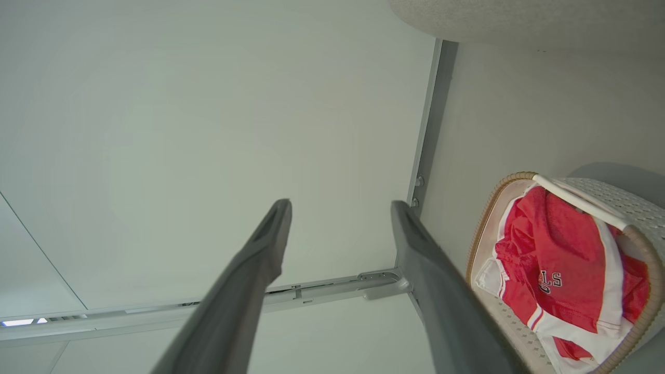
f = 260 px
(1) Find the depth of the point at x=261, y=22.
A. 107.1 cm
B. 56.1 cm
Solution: B
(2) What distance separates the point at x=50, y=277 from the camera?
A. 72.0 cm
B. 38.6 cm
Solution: A
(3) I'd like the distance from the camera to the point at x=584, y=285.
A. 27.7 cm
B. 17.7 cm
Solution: A
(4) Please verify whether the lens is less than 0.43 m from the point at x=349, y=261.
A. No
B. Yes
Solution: A
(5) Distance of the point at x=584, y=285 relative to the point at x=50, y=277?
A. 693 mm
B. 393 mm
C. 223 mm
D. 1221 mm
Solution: D
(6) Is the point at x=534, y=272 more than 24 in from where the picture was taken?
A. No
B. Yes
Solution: A
